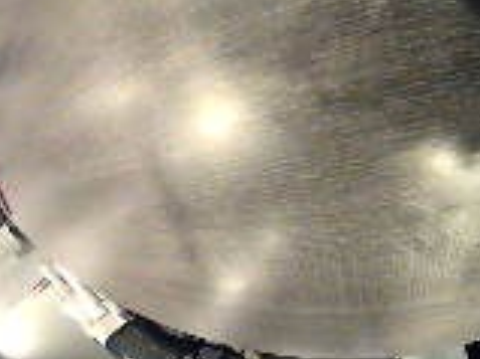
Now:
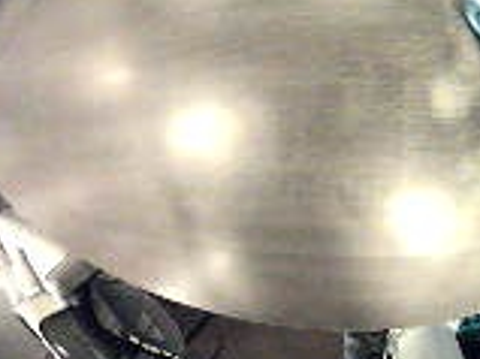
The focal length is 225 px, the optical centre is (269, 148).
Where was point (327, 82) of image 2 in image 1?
[163, 162]
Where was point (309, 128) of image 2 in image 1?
[171, 209]
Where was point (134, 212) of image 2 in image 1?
[109, 267]
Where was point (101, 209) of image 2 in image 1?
[92, 263]
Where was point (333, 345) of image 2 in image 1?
hidden
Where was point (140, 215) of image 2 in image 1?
[113, 269]
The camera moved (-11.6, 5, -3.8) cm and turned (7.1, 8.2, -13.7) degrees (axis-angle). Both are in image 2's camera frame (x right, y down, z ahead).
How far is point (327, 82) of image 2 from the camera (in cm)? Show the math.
Same point in image 1: (163, 162)
Lens distortion: too large to triangulate
Estimated depth ≈ 14.6 cm
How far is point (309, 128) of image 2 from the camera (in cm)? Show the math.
Same point in image 1: (171, 209)
Lens distortion: too large to triangulate
Estimated depth ≈ 15.4 cm
